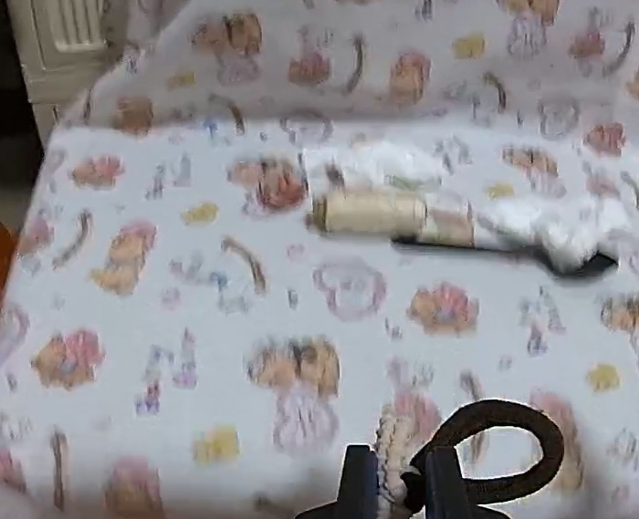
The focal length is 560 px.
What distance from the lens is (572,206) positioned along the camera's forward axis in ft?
0.946

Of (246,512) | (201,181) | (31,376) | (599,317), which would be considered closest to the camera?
(246,512)

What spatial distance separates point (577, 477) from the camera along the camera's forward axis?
18.7 cm

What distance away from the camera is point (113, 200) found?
0.291m

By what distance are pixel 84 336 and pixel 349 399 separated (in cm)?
11.7

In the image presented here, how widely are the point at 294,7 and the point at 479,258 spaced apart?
0.524 feet

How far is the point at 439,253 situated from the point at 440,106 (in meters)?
0.112

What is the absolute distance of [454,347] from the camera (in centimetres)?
23.0

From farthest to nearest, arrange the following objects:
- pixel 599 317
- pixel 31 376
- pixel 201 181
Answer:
1. pixel 201 181
2. pixel 599 317
3. pixel 31 376

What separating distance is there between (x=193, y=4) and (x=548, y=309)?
0.229 metres

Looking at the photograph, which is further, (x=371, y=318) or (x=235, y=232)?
(x=235, y=232)

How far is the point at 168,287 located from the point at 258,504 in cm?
10.8

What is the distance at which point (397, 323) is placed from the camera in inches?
9.39

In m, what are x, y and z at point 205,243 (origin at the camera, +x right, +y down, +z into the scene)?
(-0.055, -0.008, 0.269)

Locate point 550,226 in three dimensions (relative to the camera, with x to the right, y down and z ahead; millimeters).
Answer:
(113, -18, 260)

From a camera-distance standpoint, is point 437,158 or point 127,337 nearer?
point 127,337

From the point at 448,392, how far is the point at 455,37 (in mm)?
198

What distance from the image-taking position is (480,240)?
0.279 meters

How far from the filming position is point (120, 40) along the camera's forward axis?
383 mm

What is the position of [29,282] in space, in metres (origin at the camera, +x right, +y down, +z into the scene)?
(-0.142, 0.008, 0.248)

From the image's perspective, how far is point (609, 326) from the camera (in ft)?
0.791

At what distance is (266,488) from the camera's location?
185 mm

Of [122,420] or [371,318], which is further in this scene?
[371,318]
